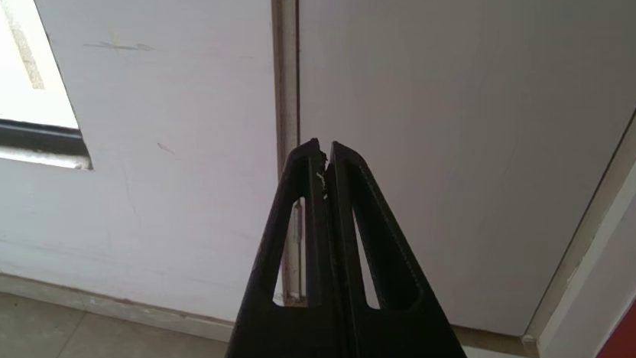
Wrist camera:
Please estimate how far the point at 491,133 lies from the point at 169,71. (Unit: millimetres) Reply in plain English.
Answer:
The vector from the point at 491,133 to the point at 169,71 has a length of 532 millimetres.
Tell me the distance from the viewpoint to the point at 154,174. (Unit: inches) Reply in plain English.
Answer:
In camera coordinates, the point at 154,174 has a depth of 38.3 inches.
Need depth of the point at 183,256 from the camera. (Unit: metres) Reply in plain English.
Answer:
From the lens, the point at 183,256 is about 1.123 metres away.
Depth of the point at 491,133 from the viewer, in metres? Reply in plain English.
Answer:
In this image, the depth of the point at 491,133 is roughly 0.807 metres.
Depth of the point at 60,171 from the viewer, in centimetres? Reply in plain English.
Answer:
Looking through the camera, the point at 60,171 is about 102.6 centimetres away.
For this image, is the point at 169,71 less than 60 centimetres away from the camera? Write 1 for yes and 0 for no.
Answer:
0
